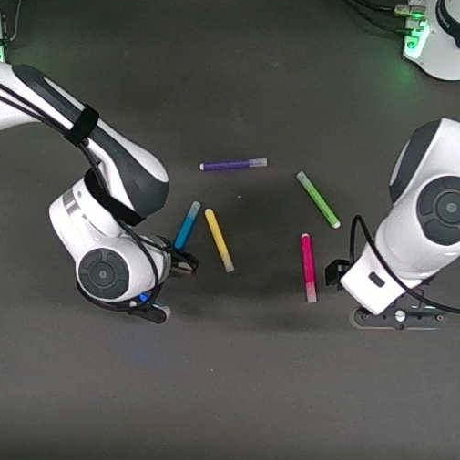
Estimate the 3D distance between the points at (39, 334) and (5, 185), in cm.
32.0
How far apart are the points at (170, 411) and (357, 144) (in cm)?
63.4
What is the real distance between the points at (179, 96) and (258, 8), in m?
0.279
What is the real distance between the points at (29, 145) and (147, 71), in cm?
29.1
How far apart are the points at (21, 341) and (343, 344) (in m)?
0.577
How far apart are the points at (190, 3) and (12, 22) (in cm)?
39.8
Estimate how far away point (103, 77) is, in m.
1.260
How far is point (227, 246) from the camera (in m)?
1.118
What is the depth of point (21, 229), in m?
1.150
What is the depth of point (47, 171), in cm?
119.4
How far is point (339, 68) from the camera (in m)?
1.246
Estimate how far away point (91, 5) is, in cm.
133.4
